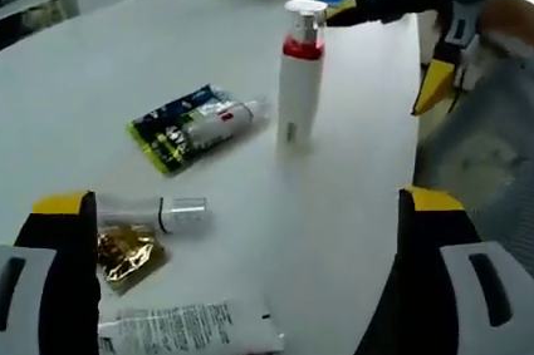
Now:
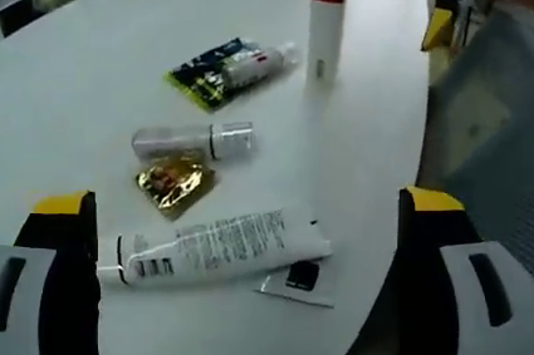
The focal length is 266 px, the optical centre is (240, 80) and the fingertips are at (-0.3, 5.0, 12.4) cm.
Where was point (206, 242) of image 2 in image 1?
[147, 329]
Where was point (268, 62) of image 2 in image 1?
[234, 120]
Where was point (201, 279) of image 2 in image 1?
out of view
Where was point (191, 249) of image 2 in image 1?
[131, 332]
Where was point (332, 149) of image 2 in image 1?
[298, 229]
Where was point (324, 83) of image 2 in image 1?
[296, 147]
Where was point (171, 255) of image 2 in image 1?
[112, 335]
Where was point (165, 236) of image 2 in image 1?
[109, 313]
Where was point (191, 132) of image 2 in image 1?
[140, 206]
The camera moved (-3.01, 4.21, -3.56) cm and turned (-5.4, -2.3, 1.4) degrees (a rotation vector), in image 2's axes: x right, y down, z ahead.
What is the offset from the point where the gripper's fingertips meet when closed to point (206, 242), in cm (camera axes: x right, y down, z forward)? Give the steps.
Same point in image 1: (147, 329)
Lens distortion: too large to triangulate
Estimated depth ≈ 16.4 cm
Right of the camera ≈ -2.4 cm
Down from the camera ≈ 11.6 cm
From the fingertips = (right, down, depth) − fingertips = (-2.4, 11.6, 16.4) − (-0.3, 5.0, 12.4) = (-2.1, 6.6, 4.0) cm
If I closed now, would that point be between the fingertips? no
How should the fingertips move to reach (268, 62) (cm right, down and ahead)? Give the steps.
Same point in image 1: (234, 120)
Lens distortion: small
Without the rotation = (234, 120) rotated by (5.4, 2.3, -1.4) degrees = (245, 95)
Parallax in y = 95 − 62 = 33 px
Pixels from centre = 95 − 80 = 15 px
Depth = (focal length × move down − pixels from centre × move ahead) / parallax = (266 × 4.21 − 15 × (-3.56)) / 33 = (1119.86 − (-53.4)) / 33 = 1173.26 / 33 = 35.6 cm
Right of the camera = (x − centre x) × depth / focal length = (268 − 240) × 35.6 / 266 = 3.7 cm
Down from the camera = (y − centre y) × depth / focal length = (62 − 80) × 35.6 / 266 = -2.4 cm
From the fingertips = (right, down, depth) − fingertips = (3.7, -2.4, 35.6) − (-0.3, 5.0, 12.4) = (4.0, -7.4, 23.2) cm
If I closed now, would that point be between the fingertips? no
